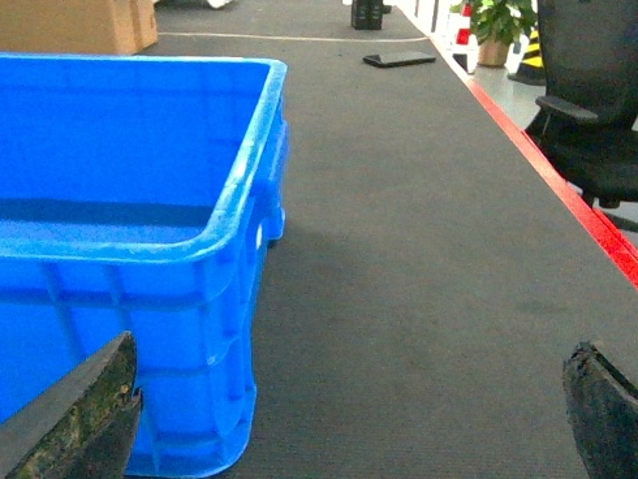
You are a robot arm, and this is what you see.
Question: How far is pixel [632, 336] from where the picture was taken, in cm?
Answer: About 44.7 cm.

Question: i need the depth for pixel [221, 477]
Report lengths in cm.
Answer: About 32.2 cm.

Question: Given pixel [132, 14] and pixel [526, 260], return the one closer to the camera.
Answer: Pixel [526, 260].

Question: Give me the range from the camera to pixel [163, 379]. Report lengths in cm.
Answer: About 27.0 cm.

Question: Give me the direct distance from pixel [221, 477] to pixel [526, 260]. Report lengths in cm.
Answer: About 37.0 cm.

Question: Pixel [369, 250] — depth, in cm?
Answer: About 54.3 cm.

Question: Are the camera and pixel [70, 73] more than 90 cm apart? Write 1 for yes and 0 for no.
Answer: 0

